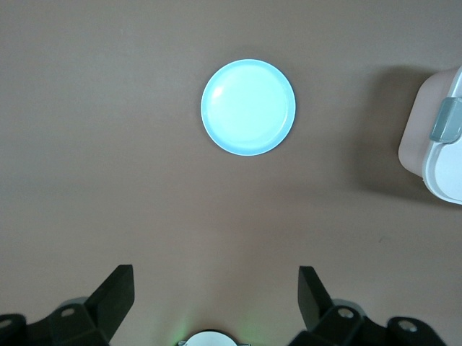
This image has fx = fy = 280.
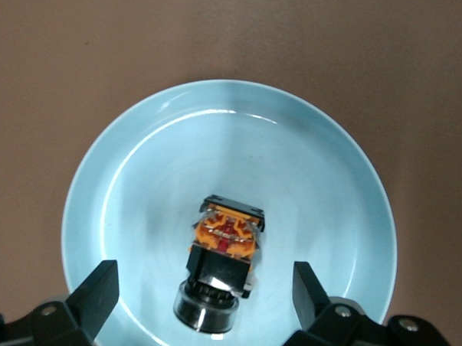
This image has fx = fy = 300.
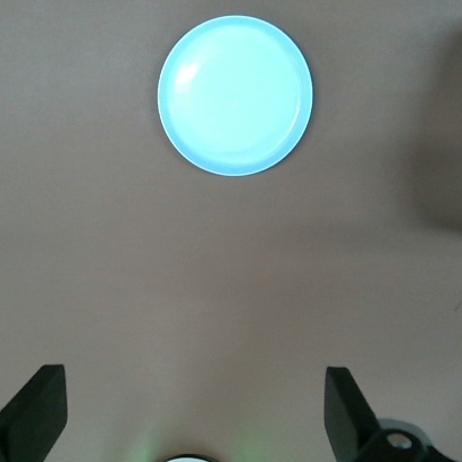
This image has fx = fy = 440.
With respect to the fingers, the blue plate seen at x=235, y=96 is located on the right.
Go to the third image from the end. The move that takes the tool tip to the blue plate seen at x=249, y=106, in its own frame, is 4 cm right, 17 cm up and 41 cm forward.
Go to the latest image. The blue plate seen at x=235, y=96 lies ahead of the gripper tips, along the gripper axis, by 39 cm.
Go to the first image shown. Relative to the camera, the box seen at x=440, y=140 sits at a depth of 41 cm.
